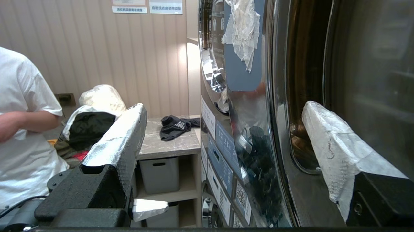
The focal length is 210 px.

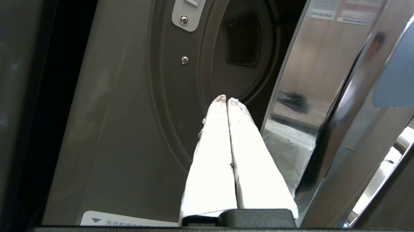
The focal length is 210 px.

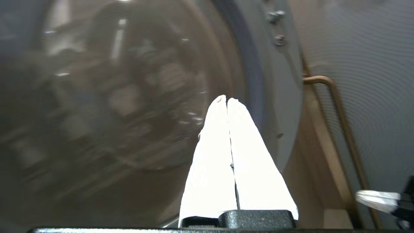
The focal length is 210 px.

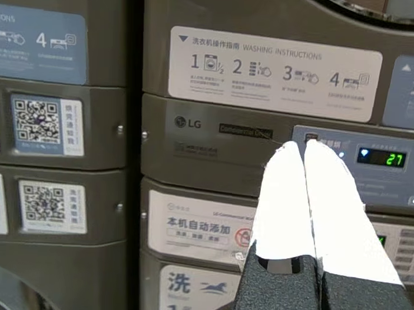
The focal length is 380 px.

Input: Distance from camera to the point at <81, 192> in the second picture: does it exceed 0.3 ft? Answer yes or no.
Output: yes
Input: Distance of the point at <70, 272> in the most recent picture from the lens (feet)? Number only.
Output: 2.2
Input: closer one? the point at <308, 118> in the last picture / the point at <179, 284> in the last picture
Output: point at <308, 118> in the last picture
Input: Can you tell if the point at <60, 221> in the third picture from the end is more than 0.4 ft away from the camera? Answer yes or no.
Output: yes
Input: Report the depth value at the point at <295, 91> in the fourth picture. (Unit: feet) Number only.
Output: 1.7
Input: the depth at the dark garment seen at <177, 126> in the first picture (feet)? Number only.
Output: 4.4
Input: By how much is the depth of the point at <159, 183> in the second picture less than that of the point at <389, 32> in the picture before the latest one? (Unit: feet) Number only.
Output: 1.0
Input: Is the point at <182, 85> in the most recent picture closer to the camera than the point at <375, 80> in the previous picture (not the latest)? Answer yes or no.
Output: yes
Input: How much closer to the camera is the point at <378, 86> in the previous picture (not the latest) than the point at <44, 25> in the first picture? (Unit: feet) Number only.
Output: 1.9
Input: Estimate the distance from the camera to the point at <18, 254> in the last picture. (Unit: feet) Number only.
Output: 2.2
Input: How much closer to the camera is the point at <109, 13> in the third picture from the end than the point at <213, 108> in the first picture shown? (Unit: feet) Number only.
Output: 1.8
